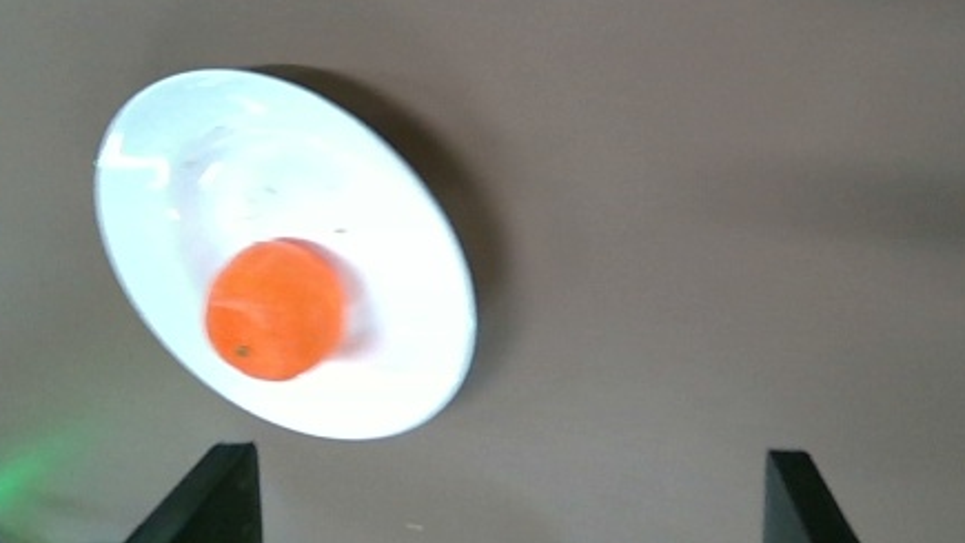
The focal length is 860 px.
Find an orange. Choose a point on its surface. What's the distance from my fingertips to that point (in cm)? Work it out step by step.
Where the fingertips would meet: pixel (519, 468), depth ≈ 16.4 cm
Orange: pixel (276, 302), depth ≈ 43.3 cm
Ahead = object depth - fingertip depth = 43.3 - 16.4 = 26.9 cm
Right of the fingertips ≈ -14.0 cm
Down from the fingertips ≈ 1.4 cm
Distance = √(ahead² + right² + down²) = √(26.9² + (-14.0)² + 1.4²) = 30.4 cm
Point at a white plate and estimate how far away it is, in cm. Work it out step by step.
Location: (218, 162)
Edge pixels: (131, 100), (441, 409)
Apparent size = √((441 - 131)² + (409 - 100)²) = 438 px
Real size ≈ 22.1 cm
Distance from the camera = focal length × real size / apparent size = 860 × 22.1 / 438 = 43.4 cm
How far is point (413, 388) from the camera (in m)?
0.460
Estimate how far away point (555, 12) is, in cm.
37.4
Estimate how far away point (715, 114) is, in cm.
37.0
